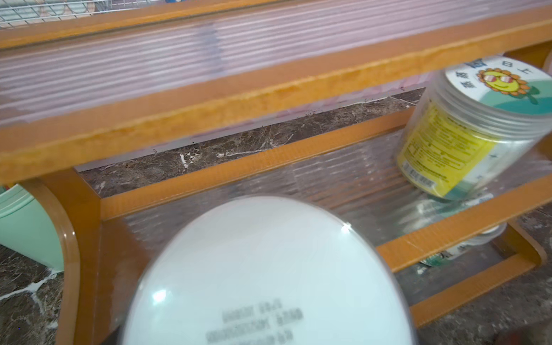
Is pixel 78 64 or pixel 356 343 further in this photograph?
pixel 78 64

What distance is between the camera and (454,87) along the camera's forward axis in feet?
0.606

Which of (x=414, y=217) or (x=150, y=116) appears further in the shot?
(x=414, y=217)

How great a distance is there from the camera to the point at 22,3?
0.184 metres

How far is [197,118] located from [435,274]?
0.383 metres

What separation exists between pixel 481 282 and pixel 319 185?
0.872 feet

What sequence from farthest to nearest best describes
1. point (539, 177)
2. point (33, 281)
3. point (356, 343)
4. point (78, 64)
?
1. point (33, 281)
2. point (539, 177)
3. point (78, 64)
4. point (356, 343)

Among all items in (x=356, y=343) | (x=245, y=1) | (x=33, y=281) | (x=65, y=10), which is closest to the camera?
(x=356, y=343)

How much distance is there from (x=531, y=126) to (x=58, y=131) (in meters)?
0.251

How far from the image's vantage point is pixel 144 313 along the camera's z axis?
0.066 metres

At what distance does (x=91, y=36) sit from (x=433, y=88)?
0.778 feet

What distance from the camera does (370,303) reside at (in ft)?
0.226

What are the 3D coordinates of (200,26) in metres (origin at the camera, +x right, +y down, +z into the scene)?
(-0.038, -0.068, 0.119)

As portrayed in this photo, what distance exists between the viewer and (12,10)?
0.605 feet

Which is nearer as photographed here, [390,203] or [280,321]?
[280,321]

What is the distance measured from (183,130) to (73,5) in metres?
0.220

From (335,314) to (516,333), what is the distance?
35.0cm

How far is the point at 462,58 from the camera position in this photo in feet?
0.346

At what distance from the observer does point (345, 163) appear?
247 mm

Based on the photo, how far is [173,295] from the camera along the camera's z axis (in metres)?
0.069

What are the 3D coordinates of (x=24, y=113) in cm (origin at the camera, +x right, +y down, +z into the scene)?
(-8.2, -1.8, 7.4)

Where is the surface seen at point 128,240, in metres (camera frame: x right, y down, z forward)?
(-0.124, 0.053, 0.192)

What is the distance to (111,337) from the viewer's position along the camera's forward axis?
2.61 inches
